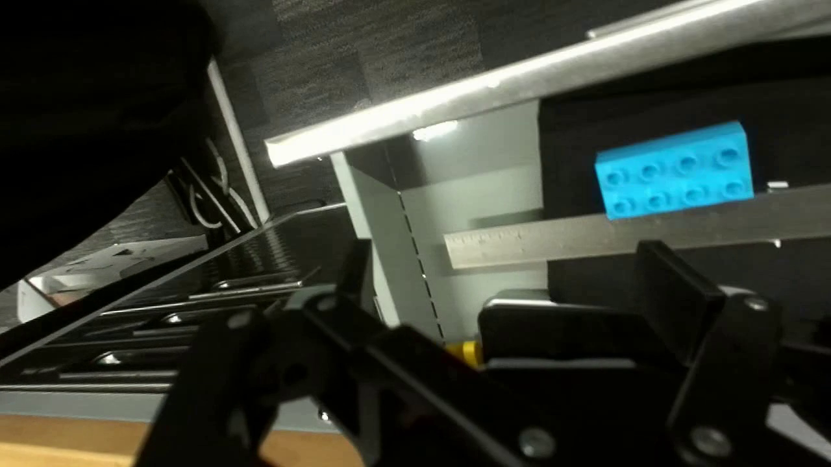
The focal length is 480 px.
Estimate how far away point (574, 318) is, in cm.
31.1
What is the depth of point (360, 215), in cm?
30.6
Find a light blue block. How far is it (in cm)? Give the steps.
Location: (676, 172)
Opposite edges: (668, 136), (680, 210)
Span in the image = sqrt((680 - 668)^2 + (210 - 136)^2) = 75 px
Actual span ≈ 3.9 cm
Depth = focal length * actual span / span in the image = 480 * 3.9 / 75 = 25.0 cm
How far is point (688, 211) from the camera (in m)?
0.254
